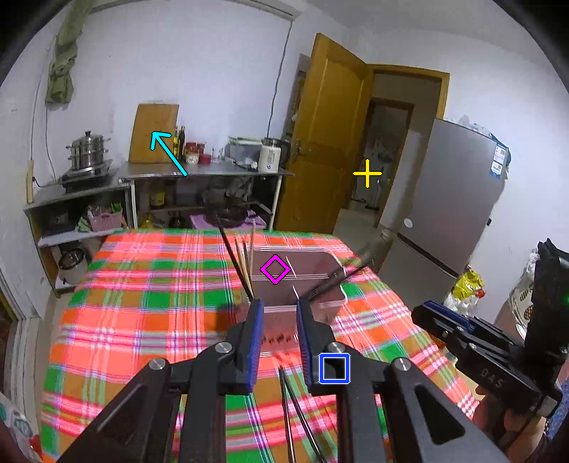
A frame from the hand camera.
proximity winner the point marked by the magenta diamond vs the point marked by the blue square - the point marked by the blue square
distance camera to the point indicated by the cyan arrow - 1184 mm
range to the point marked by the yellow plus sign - 3589 mm
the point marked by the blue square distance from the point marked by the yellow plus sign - 4091 mm
